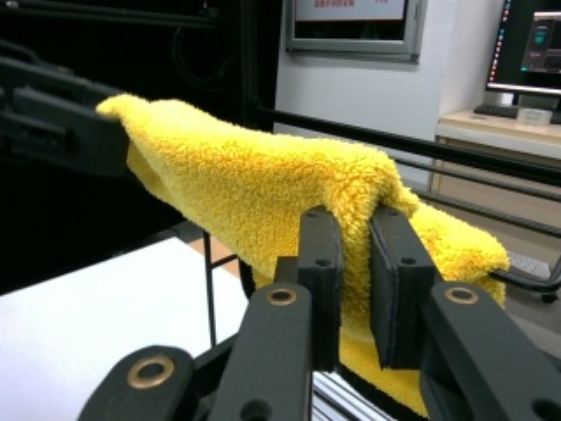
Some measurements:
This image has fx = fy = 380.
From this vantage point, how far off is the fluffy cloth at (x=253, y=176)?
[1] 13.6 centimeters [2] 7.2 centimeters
[1]
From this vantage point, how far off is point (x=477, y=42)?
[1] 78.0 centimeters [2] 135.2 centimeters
[2]
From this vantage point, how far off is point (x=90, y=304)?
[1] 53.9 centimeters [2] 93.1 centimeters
[1]
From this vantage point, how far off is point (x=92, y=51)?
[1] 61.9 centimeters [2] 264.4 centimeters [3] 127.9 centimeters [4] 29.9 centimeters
[3]
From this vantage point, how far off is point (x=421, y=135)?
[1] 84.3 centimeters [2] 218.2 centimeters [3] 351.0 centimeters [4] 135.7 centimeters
[4]
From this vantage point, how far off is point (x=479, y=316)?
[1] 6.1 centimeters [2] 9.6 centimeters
[1]
